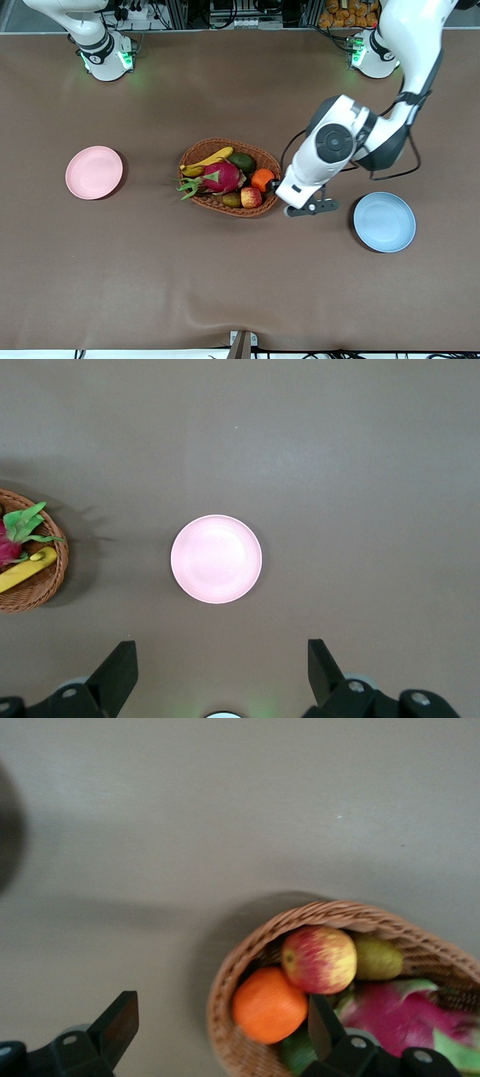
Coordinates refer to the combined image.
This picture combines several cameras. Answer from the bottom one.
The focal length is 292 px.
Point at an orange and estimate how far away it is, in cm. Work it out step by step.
Position in the image: (270, 1005)
Endpoints: (244, 981), (293, 1032)
Span in pixels = sqrt((293 - 244)**2 + (1032 - 981)**2) = 71 px
Real span ~ 6.8 cm
Distance = focal length * real span / span in pixels = 292 * 6.8 / 71 = 28.0 cm
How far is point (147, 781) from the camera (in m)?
0.292
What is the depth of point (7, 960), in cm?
32.6
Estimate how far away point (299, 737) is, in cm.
29.2
